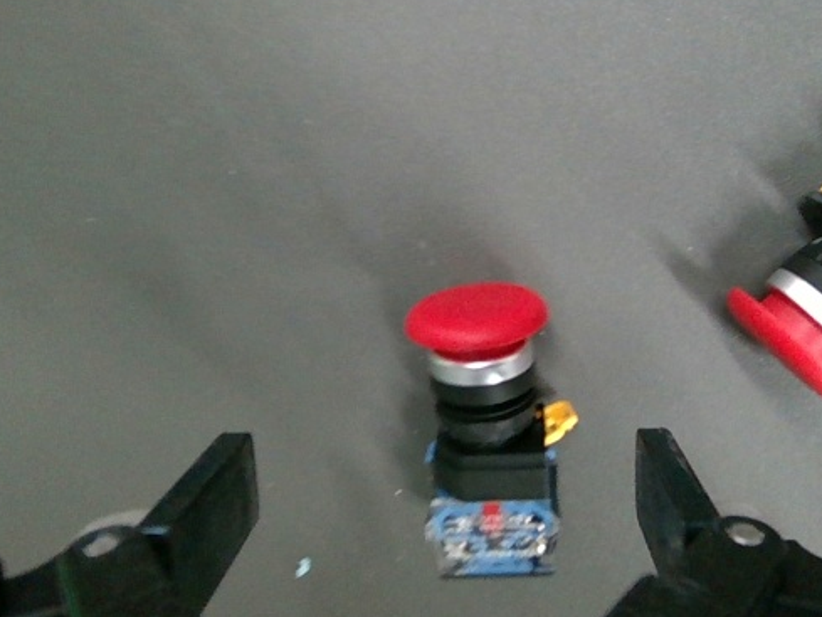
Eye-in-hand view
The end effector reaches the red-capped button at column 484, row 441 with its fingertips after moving 9 mm right, 6 mm up and 6 mm forward.
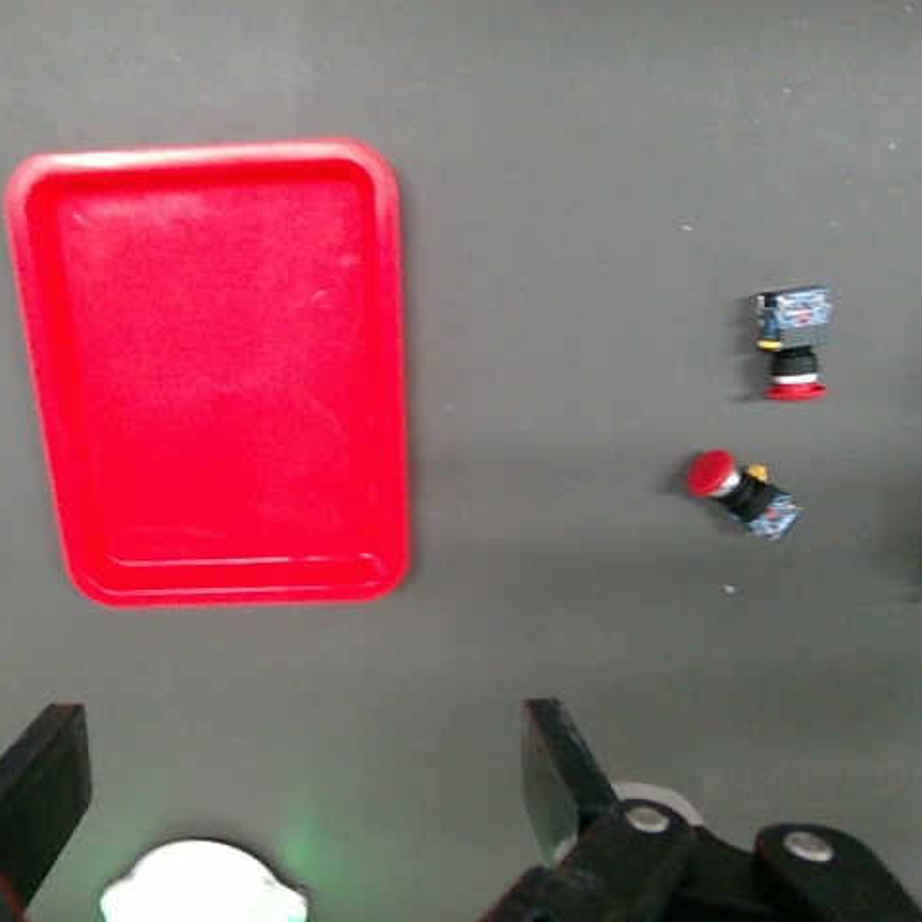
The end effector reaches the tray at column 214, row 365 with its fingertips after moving 95 mm left, 104 mm up and 395 mm forward.
